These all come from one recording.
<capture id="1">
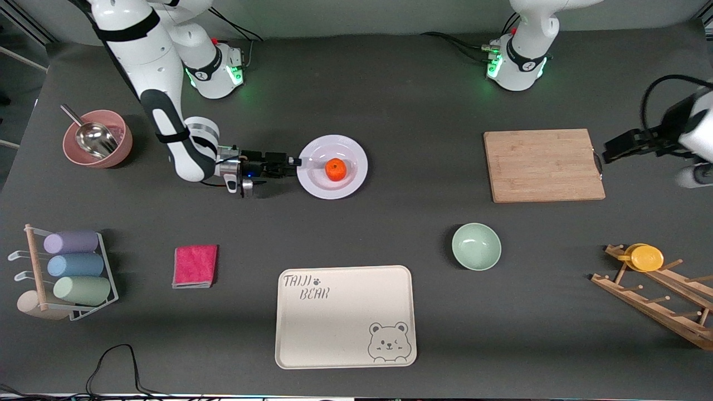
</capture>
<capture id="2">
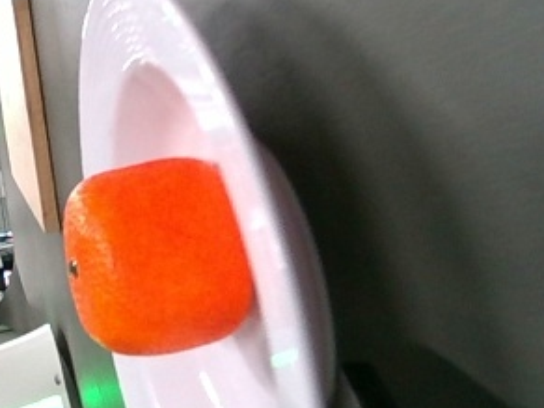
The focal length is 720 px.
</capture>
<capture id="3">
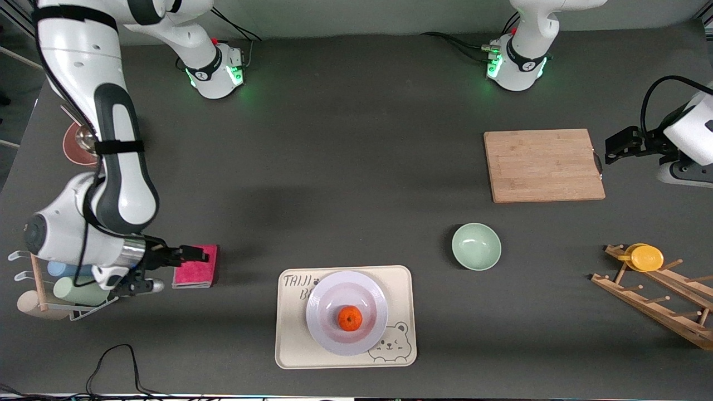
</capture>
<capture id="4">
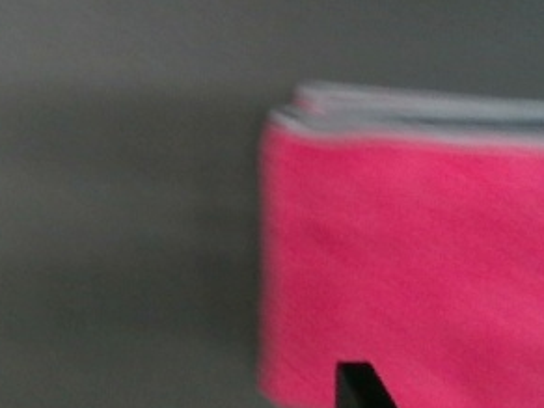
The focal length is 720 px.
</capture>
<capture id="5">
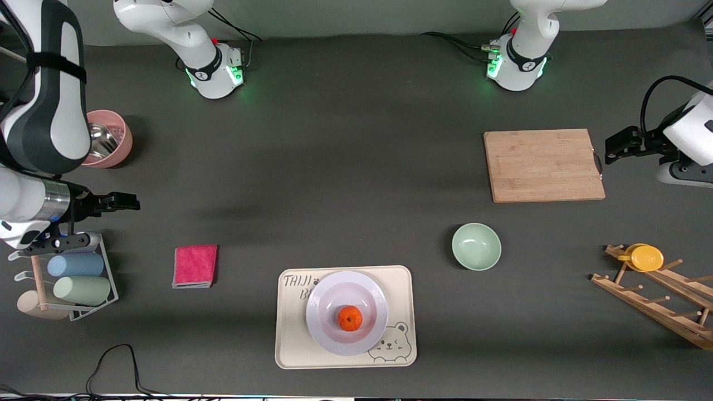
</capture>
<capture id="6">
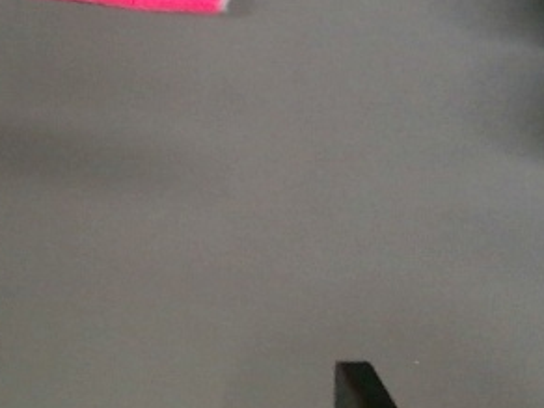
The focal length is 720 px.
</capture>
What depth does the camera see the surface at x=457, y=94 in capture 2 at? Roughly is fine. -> 14 centimeters, roughly.
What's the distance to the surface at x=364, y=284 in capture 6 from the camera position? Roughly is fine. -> I'd say 50 centimeters.
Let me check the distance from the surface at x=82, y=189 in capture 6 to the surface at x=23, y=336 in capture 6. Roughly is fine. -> Somewhere around 13 centimeters.
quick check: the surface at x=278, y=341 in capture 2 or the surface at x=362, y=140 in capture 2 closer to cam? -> The surface at x=278, y=341 in capture 2 is nearer.
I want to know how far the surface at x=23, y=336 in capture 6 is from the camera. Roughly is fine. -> Depth: 50 centimeters.
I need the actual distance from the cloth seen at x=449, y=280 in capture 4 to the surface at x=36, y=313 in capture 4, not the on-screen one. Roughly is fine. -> I'd say 18 centimeters.
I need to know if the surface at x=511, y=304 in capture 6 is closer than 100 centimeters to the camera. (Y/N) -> Y
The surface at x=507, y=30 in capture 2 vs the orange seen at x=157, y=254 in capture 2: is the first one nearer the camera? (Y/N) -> Y
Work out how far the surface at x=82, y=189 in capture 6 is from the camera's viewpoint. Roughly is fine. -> It's roughly 45 centimeters from the lens.
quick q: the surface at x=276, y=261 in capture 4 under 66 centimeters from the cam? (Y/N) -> Y
